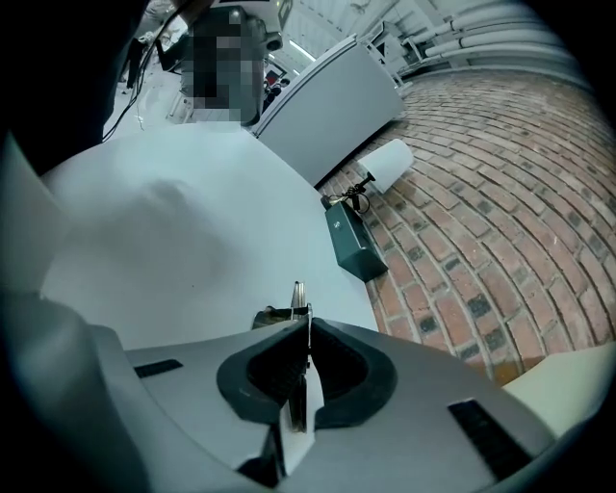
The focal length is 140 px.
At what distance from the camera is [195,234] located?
0.444 feet

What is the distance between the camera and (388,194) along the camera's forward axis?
0.52 meters

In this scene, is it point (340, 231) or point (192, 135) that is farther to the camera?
point (340, 231)

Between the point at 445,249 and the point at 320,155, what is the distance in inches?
33.68

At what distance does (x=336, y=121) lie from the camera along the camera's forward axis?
69.9 cm

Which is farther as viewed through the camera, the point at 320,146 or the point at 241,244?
the point at 320,146

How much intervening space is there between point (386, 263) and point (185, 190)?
47.5 cm

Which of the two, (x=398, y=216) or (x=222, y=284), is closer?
(x=222, y=284)

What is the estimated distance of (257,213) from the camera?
236mm

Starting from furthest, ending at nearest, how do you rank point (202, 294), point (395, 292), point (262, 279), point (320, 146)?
point (320, 146) → point (395, 292) → point (262, 279) → point (202, 294)

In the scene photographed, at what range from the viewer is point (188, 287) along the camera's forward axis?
0.10 m

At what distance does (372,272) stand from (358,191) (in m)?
0.33

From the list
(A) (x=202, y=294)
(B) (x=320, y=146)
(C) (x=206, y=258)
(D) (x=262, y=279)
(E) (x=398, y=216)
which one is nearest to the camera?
(A) (x=202, y=294)

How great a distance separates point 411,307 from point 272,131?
40.85 inches

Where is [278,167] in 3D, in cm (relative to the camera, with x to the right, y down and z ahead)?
(-10.6, -27.2, 45.7)

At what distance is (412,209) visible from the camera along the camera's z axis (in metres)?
0.41

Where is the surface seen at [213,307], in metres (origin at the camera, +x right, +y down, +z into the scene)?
(-0.087, 0.055, 0.112)

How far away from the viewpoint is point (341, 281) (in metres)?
0.31

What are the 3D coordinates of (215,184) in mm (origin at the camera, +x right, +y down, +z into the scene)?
(-150, -98, 197)

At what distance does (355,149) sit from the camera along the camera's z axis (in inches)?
35.60

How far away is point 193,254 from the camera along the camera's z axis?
4.86 inches

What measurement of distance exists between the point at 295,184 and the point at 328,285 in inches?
14.18

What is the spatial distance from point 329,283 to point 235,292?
0.596ft
